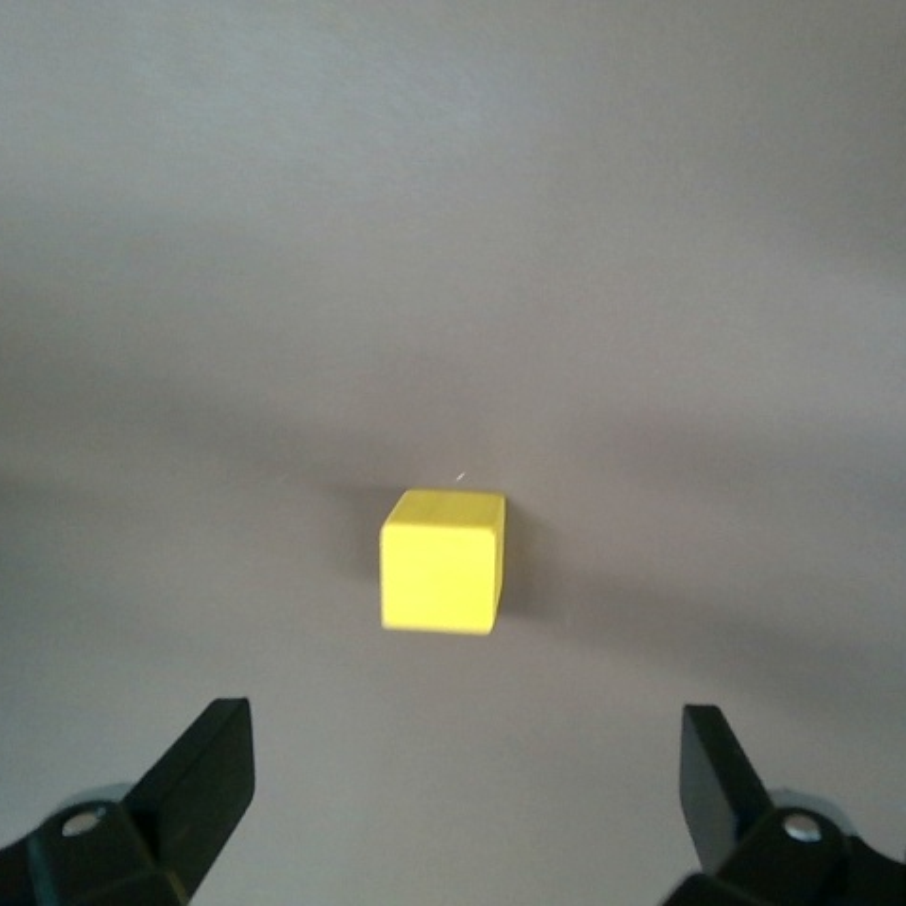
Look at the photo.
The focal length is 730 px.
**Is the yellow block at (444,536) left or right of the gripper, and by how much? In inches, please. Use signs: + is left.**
0.8

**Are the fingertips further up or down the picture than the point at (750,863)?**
up

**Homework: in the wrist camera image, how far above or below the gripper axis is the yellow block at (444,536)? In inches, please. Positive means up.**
0.3

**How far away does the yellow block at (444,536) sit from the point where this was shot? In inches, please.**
12.2

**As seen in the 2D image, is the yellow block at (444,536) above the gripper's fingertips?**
yes

